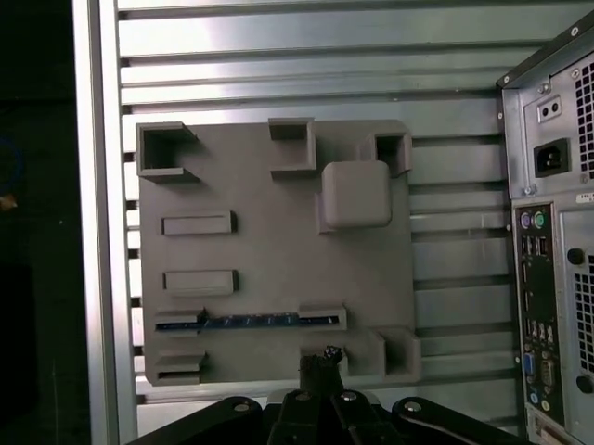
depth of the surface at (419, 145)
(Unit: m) Roughly 0.308 meters.
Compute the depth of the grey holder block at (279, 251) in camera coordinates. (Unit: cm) Roughly 29.5 centimeters.
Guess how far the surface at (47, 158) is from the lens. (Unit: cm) Roughly 111.8 centimeters.
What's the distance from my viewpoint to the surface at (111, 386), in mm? Roughly 297 millimeters.
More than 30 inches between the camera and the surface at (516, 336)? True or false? False.
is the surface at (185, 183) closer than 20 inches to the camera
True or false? True.
